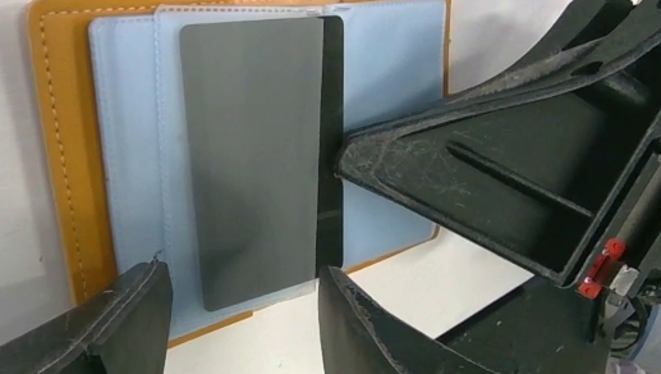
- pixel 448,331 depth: 29.3 centimetres
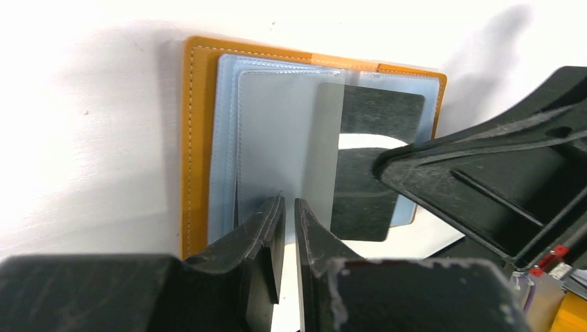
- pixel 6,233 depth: 10.3 centimetres
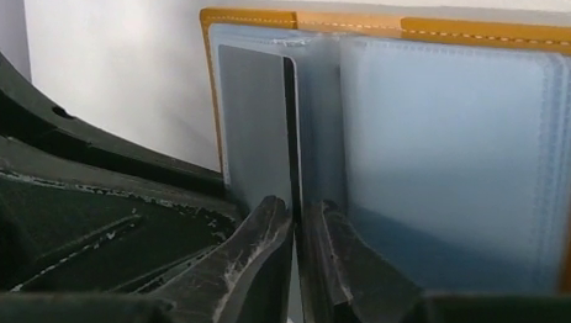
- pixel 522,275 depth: 10.8 centimetres
